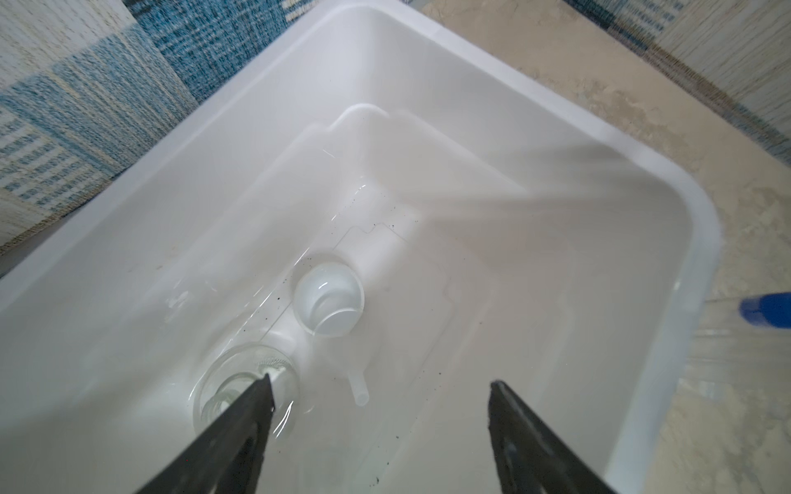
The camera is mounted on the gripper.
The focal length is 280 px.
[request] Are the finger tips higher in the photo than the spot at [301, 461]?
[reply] yes
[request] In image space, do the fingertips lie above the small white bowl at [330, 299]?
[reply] no
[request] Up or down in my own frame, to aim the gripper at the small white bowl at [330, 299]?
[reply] down
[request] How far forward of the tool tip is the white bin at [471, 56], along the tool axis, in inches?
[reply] approx. 5 inches
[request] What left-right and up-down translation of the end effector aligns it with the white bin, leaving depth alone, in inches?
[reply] 2 inches right, 4 inches up
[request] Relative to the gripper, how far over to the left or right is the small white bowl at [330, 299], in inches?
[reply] 2 inches left
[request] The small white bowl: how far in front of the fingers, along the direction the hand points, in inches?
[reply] approx. 6 inches
